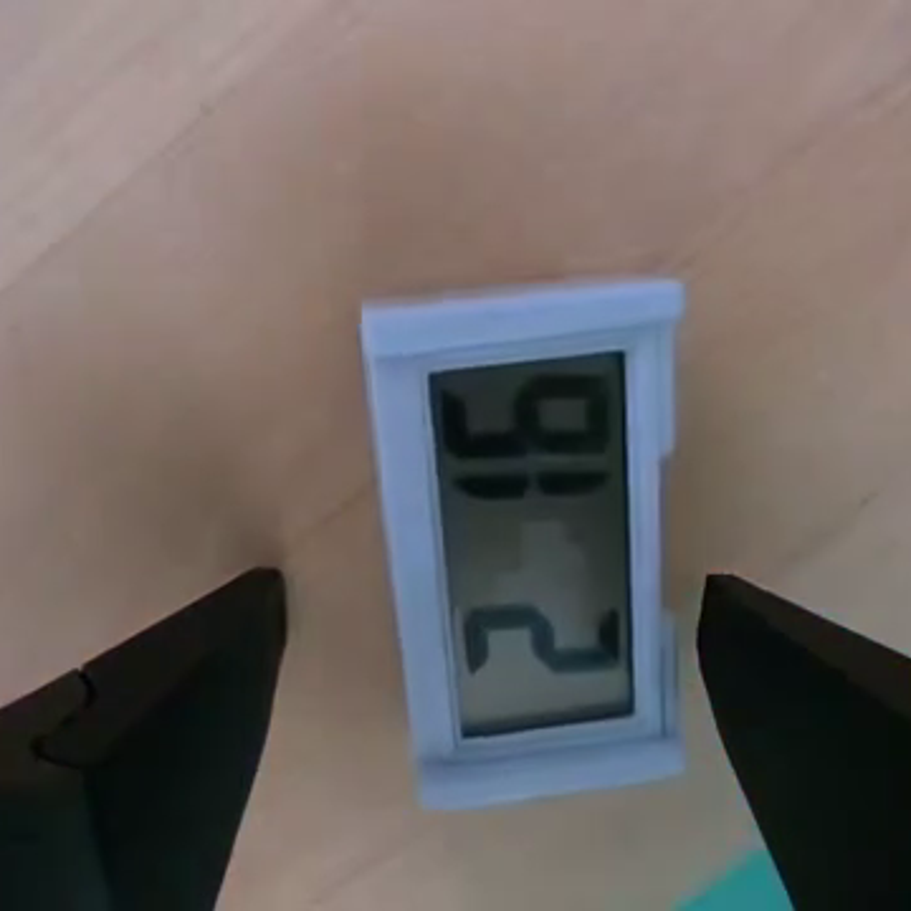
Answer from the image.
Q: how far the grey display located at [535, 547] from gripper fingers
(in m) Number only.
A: 0.015
